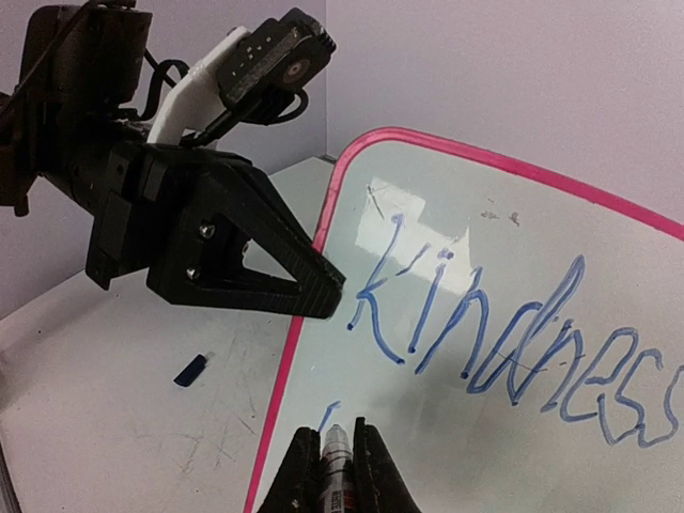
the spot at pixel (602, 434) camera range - 4.7 inches
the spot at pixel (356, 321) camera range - 6.5 inches
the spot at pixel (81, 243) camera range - 19.6 inches
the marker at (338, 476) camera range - 3.0 inches
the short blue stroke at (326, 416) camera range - 6.9 inches
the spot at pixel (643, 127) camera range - 13.1 inches
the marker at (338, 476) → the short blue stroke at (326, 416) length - 4.1 inches
